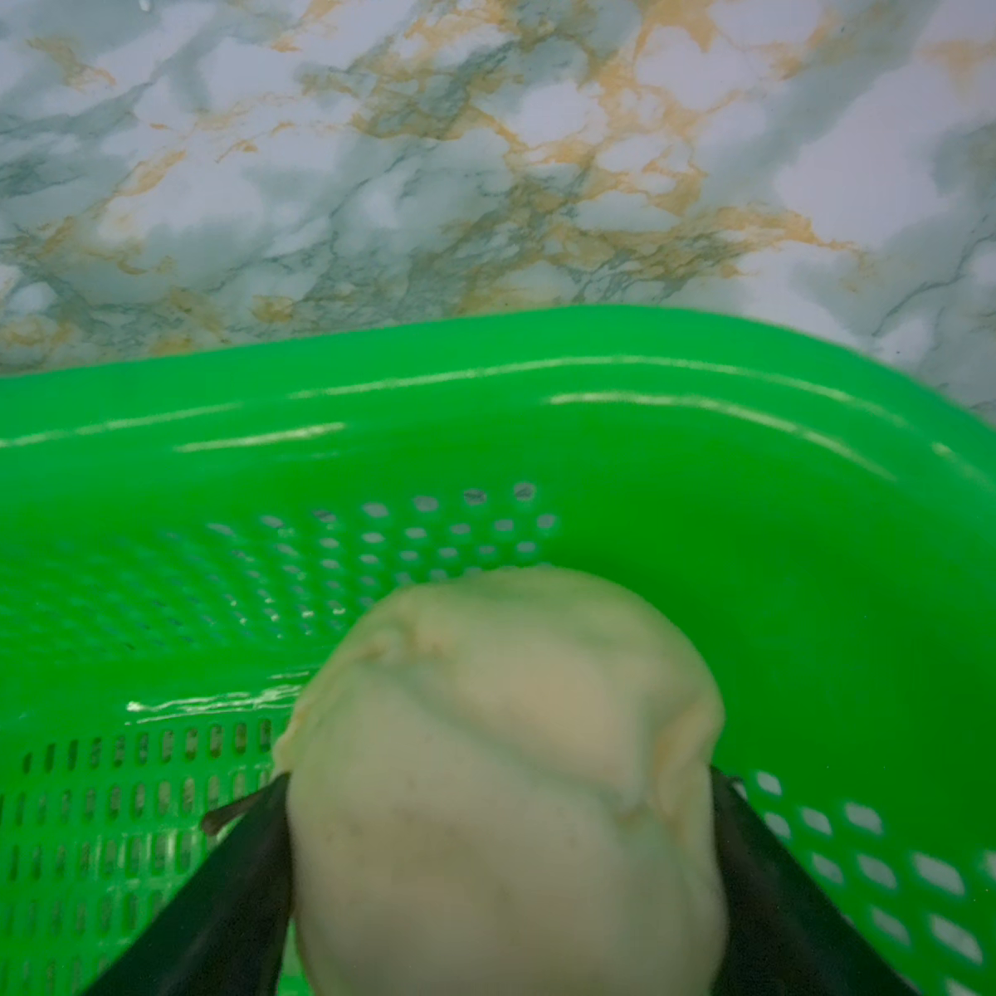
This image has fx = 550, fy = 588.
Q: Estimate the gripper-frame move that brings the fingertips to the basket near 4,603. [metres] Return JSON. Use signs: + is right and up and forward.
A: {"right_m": -0.088, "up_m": 0.023, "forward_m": 0.021}
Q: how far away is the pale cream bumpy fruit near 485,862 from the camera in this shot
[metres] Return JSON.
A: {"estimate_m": 0.072}
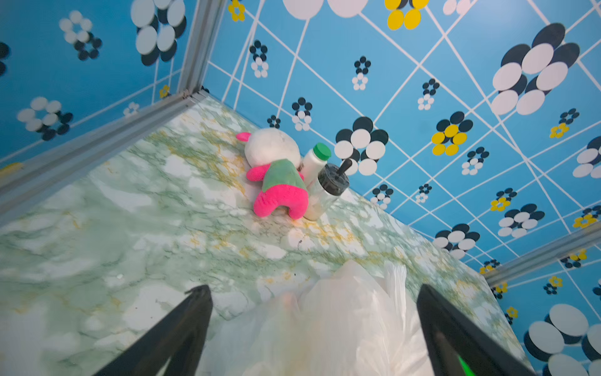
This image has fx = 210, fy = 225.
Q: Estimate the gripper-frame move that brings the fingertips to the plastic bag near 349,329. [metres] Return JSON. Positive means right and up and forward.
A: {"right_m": 0.035, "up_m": -0.119, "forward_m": 0.052}
